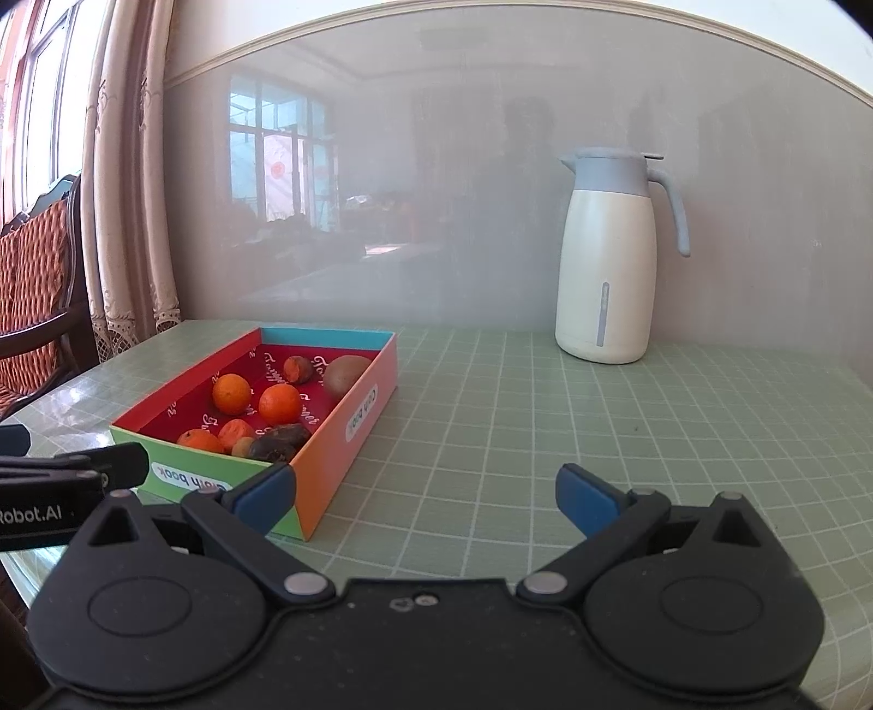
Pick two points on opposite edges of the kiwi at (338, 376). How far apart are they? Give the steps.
Physical size ≈ 4.3 cm
Endpoints: (327, 392), (356, 355)
Apparent size = √((356 − 327)² + (392 − 355)²) = 47 px
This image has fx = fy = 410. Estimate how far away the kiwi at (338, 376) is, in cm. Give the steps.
Depth = focal length × physical size ÷ apparent size = 410 × 4.3 ÷ 47 = 37.5 cm
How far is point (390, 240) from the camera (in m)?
0.607
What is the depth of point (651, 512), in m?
0.075
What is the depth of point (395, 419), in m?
0.364
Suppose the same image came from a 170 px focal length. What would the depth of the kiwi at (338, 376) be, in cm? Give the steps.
Depth = focal length × physical size ÷ apparent size = 170 × 4.3 ÷ 47 = 15.6 cm
